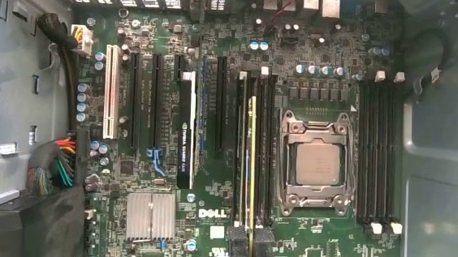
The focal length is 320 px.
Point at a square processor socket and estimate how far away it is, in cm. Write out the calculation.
Pixel: (317, 166)
Opposite edges: (317, 139), (317, 185)
Apparent size = 185 - 139 = 46 px
True size ≈ 4.4 cm
Depth = focal length × true size / apparent size = 320 × 4.4 / 46 = 30.6 cm
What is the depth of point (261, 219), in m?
0.310
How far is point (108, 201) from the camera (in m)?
0.302
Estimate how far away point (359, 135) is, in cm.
32.2
